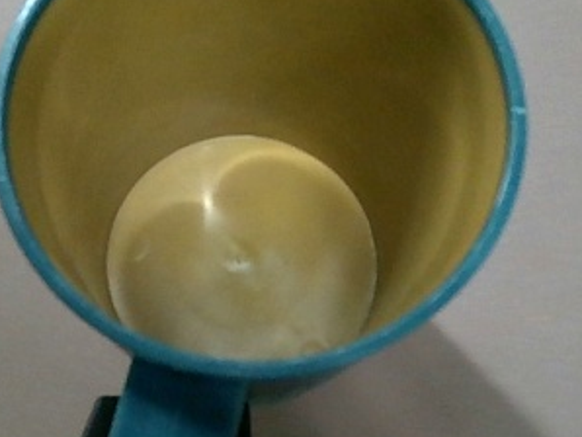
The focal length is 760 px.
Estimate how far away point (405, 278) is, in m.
0.143
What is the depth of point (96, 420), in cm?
15.0
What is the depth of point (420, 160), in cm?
14.6
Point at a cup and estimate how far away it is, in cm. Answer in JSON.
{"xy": [258, 114], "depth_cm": 17.5}
